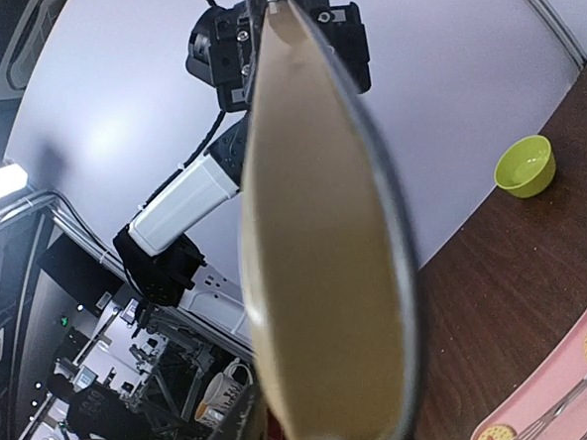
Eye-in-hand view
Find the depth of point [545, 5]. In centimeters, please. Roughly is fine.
44cm
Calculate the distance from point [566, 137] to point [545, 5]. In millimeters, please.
294mm
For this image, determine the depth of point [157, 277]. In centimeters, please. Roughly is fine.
42cm
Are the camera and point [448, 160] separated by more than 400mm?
yes
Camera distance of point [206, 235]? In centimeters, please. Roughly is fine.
68cm
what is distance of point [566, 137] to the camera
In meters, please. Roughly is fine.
0.43m
